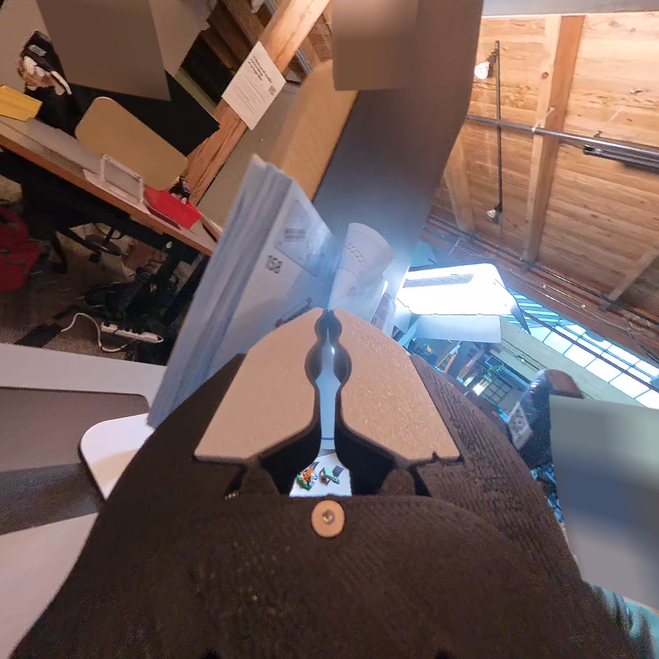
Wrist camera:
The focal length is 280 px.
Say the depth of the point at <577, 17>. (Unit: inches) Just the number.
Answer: 74.2
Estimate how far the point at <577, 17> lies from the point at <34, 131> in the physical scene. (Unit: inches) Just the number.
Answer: 127.7
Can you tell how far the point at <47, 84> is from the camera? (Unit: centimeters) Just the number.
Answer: 112.2
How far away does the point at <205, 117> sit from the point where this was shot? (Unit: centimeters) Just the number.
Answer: 109.7
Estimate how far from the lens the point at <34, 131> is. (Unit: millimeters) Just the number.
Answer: 1057
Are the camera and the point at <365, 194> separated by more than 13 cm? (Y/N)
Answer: Y.
